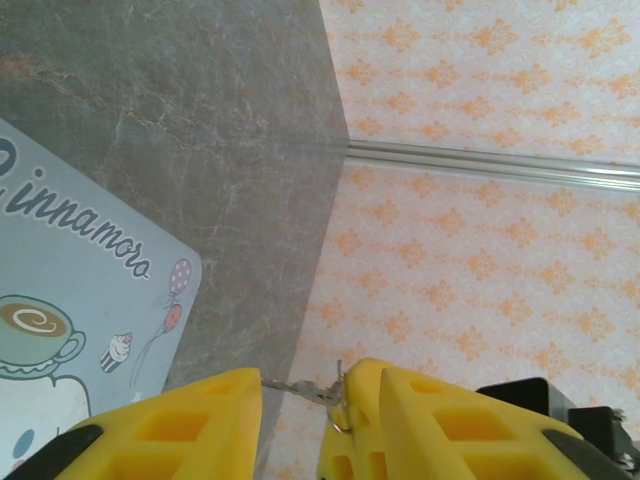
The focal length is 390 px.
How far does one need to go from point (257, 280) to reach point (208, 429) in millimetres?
398

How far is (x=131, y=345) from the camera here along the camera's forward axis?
16.0 centimetres

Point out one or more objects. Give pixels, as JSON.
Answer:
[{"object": "thin metal key", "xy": [303, 390]}]

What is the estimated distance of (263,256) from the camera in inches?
18.23

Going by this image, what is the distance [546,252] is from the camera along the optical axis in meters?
0.692

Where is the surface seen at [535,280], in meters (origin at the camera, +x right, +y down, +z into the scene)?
(0.384, 0.069, 0.680)

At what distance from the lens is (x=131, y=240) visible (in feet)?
0.491

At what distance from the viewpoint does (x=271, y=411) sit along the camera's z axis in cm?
60.0

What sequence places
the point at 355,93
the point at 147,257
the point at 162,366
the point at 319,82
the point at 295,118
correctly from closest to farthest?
the point at 147,257 → the point at 162,366 → the point at 295,118 → the point at 319,82 → the point at 355,93

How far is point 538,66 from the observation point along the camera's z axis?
53.7 cm

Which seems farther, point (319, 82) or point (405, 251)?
point (405, 251)

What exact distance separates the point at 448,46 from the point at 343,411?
1.839ft

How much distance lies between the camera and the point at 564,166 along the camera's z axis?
708 mm

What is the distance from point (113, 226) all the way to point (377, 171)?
0.714 meters

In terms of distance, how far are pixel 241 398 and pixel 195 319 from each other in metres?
0.288

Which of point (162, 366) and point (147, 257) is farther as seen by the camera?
point (162, 366)

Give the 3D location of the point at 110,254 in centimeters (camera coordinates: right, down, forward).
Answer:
(-7.4, 0.5, 14.1)

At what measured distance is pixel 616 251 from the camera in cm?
66.7
